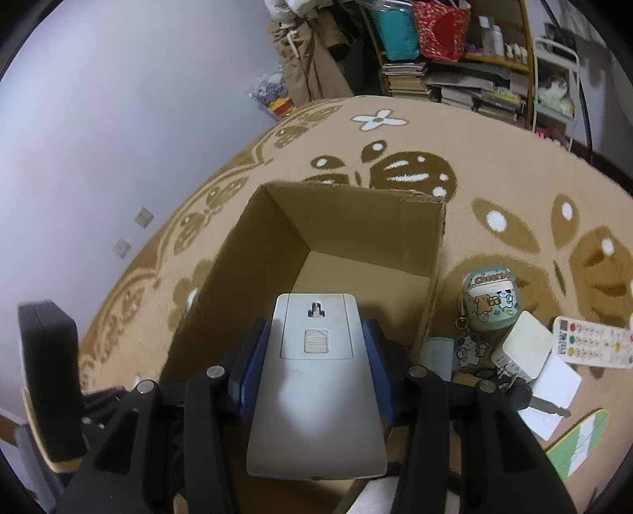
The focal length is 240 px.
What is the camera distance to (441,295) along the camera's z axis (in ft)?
0.659

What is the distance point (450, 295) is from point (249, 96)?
1310 mm

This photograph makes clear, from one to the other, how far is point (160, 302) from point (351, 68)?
125.0 centimetres

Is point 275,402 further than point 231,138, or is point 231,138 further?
point 231,138

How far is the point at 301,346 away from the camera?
0.104 metres

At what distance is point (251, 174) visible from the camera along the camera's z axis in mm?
419

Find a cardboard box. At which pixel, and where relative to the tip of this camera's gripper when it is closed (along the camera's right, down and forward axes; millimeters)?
(356, 222), offset (30, -67, 51)

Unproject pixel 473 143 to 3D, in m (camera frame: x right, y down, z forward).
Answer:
(0.234, -0.177, 0.273)

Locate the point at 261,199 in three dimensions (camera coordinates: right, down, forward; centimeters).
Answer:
(-4.3, -5.1, 18.7)

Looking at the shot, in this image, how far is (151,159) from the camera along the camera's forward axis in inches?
35.46

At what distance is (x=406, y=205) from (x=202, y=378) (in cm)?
13.8

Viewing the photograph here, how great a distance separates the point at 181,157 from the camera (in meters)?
0.995

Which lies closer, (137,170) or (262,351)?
(262,351)

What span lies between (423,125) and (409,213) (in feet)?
0.964

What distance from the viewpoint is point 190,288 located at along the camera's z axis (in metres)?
0.317

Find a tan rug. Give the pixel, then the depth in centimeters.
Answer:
(495, 166), 24.0 centimeters

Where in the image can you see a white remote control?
(594,342)

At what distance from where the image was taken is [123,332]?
0.333m

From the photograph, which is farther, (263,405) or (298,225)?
(298,225)

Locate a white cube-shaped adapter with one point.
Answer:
(524,346)

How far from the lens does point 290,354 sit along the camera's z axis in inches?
3.98
